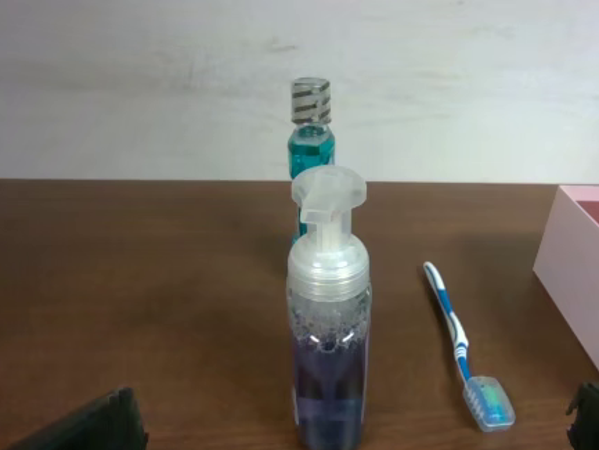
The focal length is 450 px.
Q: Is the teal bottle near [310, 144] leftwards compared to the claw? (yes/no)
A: yes
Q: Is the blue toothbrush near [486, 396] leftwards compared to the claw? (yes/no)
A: no
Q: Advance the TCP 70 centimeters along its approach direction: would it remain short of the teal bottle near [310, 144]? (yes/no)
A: no
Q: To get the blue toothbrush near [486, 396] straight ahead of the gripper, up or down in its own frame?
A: down
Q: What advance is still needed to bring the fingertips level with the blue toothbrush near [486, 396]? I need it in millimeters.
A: 154 millimeters
